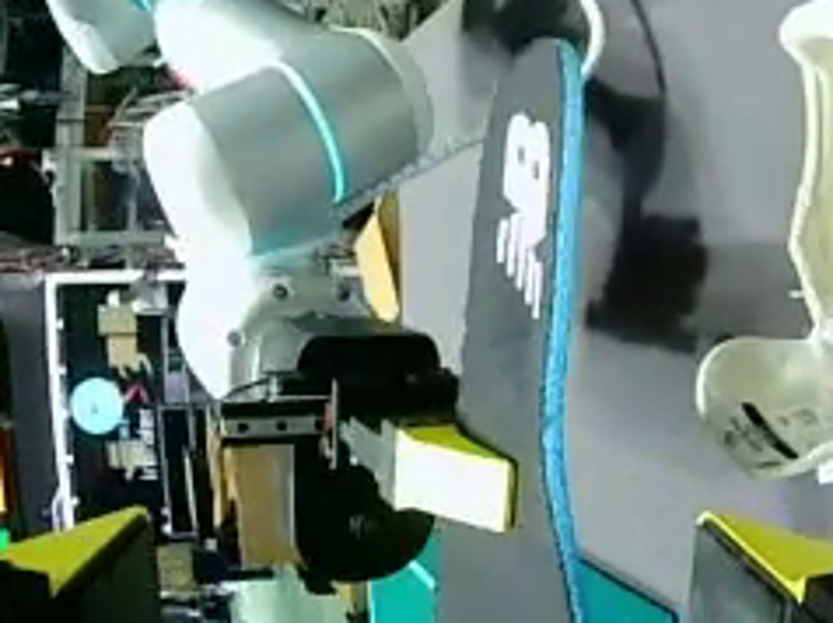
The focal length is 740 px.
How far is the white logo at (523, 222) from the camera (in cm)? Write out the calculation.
Actual span ≈ 4.8 cm
Edge pixels: (520, 287), (530, 120)
Span in pixels = √((530 - 520)² + (287 - 120)²) = 167 px
Depth = focal length × actual span / span in pixels = 740 × 4.8 / 167 = 21.3 cm
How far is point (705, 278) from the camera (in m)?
0.498
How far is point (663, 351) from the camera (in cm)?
54.3
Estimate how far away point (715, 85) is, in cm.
48.1
